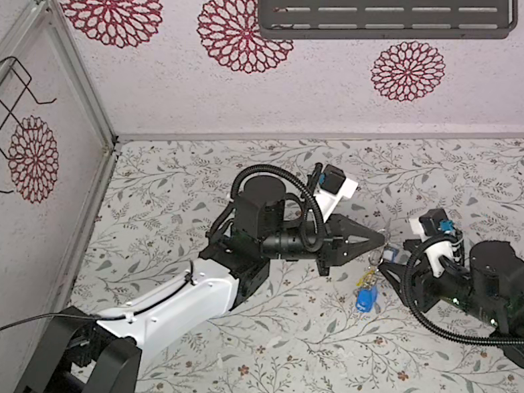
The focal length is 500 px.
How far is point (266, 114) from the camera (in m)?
1.24
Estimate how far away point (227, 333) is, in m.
0.92
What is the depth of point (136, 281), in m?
0.99
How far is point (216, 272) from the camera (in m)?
0.61
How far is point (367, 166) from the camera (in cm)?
118.3
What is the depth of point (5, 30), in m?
0.89
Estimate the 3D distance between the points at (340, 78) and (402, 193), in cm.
30.2
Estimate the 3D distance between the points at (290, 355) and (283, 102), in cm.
59.0
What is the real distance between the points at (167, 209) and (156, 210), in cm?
2.6
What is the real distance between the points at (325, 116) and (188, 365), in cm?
65.8
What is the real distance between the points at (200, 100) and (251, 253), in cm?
64.5
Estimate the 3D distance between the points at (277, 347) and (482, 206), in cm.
54.1
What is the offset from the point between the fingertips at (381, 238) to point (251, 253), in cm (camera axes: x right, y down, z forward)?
-18.2, 1.0, -8.6
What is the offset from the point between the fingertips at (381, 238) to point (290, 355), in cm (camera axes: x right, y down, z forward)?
-14.5, 22.5, 14.5
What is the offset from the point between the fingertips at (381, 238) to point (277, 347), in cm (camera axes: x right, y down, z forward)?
-17.0, 21.4, 15.6
